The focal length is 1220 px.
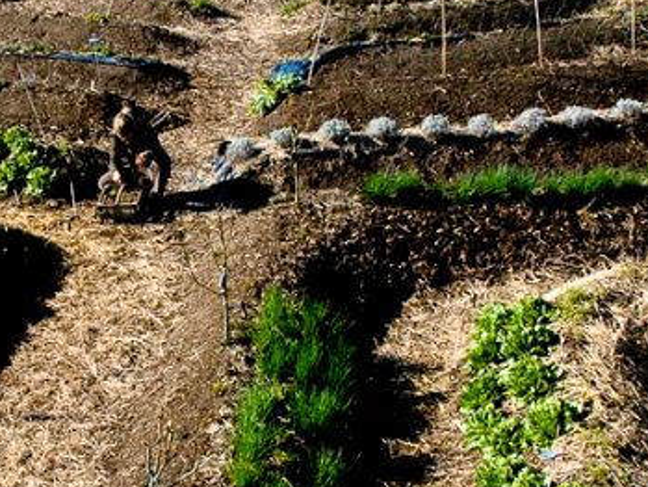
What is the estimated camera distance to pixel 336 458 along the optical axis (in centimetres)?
919

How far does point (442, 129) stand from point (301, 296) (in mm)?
3594

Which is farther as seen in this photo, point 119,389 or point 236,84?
point 236,84

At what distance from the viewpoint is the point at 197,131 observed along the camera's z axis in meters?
16.5

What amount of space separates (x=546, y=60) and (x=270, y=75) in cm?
406

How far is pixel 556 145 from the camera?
14.4 meters

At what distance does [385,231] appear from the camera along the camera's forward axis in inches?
510

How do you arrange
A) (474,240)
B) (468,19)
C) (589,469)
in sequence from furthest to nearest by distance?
(468,19) > (474,240) > (589,469)

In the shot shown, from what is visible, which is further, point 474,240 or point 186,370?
point 474,240

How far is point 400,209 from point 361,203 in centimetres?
43

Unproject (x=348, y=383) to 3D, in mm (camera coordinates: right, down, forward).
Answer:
(194, 1186, 10368)

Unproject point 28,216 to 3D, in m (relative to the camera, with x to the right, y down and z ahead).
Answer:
(-3.44, -0.32, 13.91)

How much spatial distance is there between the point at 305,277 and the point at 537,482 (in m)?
3.86

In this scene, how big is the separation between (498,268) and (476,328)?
1.62 metres

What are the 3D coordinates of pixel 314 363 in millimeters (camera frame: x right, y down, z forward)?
(-86, 1009, 10287)

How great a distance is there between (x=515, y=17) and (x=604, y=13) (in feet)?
4.48

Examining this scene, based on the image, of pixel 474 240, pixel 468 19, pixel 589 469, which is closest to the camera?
pixel 589 469

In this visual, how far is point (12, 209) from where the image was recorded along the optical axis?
14070mm

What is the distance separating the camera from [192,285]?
12.4 meters

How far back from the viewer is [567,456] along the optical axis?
9.17 meters

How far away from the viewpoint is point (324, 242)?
12634 millimetres

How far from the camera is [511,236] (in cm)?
1311

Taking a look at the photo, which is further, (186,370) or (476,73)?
(476,73)
